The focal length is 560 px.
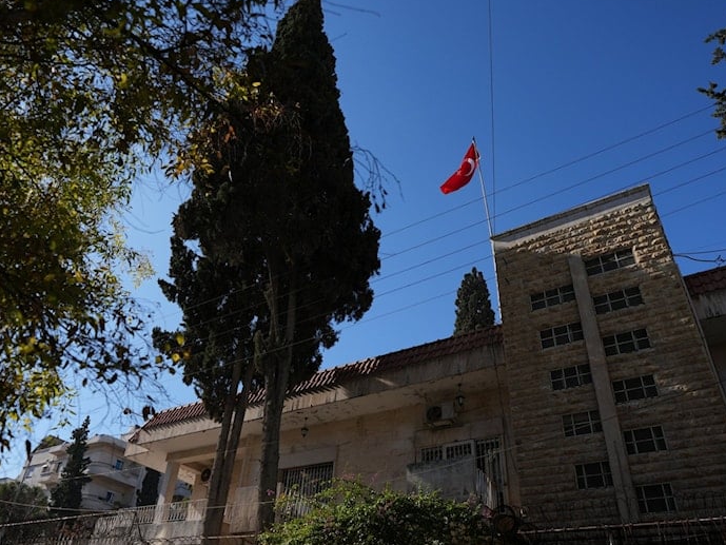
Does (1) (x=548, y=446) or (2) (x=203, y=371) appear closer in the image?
(1) (x=548, y=446)

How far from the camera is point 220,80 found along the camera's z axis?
18.7 ft

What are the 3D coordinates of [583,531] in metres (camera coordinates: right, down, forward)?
(4.14, 4.86, 10.22)

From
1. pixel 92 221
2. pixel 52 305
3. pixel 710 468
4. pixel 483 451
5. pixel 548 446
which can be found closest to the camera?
pixel 52 305

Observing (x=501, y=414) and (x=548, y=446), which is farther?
(x=501, y=414)

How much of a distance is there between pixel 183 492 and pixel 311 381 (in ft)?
134

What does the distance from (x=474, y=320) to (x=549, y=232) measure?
26.1 feet

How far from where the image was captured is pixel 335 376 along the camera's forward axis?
53.1 feet

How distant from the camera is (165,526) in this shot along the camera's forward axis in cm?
1542

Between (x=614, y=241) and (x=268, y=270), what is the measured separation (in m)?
9.01

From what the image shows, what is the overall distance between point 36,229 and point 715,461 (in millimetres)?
11450

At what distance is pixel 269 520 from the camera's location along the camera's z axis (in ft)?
43.2

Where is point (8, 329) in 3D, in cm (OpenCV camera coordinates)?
(-353, 58, 579)

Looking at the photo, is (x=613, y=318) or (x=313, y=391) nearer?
(x=613, y=318)

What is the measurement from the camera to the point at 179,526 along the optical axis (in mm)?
15150

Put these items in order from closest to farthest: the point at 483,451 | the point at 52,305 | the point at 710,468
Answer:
the point at 52,305
the point at 710,468
the point at 483,451

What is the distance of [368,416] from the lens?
16.9 metres

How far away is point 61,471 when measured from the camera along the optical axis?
143 feet

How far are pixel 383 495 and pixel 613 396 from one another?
545cm

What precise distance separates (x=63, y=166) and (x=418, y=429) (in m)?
11.7

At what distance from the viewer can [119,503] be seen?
143 feet

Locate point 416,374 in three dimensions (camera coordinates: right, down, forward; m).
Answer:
(1.43, 2.70, 14.66)

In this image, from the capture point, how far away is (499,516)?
9805mm
